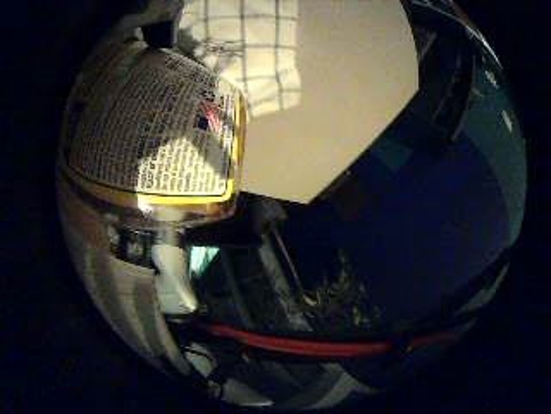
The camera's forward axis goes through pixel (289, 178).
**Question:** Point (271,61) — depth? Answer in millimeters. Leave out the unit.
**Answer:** 174

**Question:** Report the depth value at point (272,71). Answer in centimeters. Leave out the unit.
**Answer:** 18.8

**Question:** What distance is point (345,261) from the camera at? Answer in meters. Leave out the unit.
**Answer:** 1.084

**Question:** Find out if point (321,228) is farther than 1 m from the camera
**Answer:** Yes.

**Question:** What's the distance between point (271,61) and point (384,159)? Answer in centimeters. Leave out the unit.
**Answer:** 156.5

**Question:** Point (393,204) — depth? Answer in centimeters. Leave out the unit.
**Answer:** 117.6

